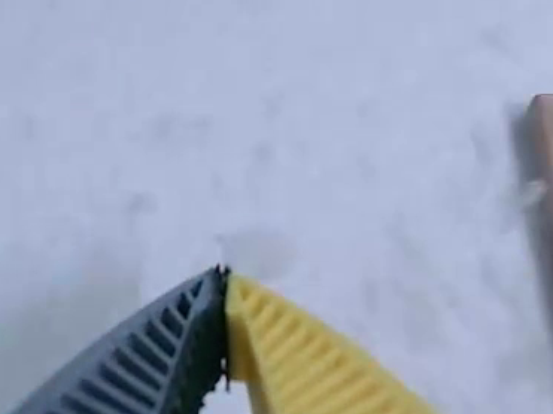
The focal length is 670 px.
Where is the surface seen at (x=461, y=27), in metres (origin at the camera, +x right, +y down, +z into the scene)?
(0.065, -0.063, 0.234)

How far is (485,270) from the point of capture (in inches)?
7.48

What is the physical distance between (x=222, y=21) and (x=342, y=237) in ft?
0.307

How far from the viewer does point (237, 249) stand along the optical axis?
7.62 inches

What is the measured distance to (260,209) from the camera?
200mm

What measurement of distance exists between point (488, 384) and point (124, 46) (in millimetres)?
157

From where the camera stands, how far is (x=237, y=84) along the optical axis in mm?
223

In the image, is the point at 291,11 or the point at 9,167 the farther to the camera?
the point at 291,11

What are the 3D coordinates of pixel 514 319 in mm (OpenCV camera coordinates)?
(63, 30, 183)

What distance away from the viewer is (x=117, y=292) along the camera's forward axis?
18.8 centimetres

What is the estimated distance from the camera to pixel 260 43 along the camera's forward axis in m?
0.231

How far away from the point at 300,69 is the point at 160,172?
0.060 metres

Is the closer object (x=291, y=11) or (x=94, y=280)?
(x=94, y=280)

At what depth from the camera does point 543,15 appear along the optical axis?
0.236 metres

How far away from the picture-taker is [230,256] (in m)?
0.193

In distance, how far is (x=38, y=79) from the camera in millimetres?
224

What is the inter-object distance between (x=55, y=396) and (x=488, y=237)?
136 millimetres

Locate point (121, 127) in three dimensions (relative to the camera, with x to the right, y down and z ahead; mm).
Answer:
(-50, -26, 215)

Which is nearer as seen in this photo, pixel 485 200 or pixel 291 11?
pixel 485 200

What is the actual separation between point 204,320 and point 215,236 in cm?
7.9

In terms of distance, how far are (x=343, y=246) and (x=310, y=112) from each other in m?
0.048
